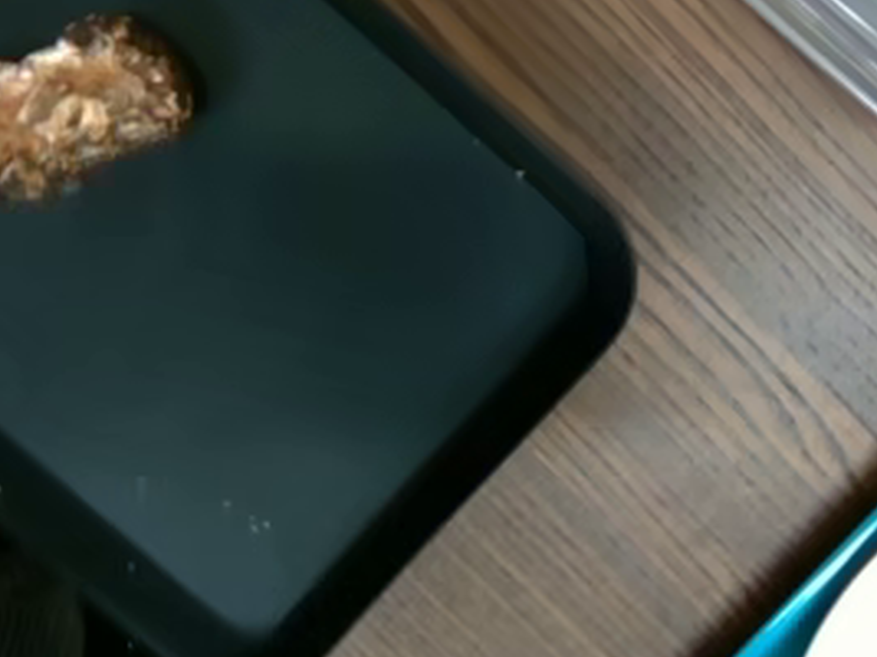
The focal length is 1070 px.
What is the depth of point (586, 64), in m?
0.299
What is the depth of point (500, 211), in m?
0.298
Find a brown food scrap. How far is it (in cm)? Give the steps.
Location: (44, 116)
Edge pixels: (37, 54), (84, 173)
Span in pixels = sqrt((84 - 37)^2 + (173 - 54)^2) = 128 px
True span: about 3.2 cm
Distance from the camera = focal length * true span / span in pixels = 1070 * 3.2 / 128 = 26.8 cm
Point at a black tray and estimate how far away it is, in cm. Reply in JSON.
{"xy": [182, 379], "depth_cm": 29.6}
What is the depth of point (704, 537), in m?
0.304
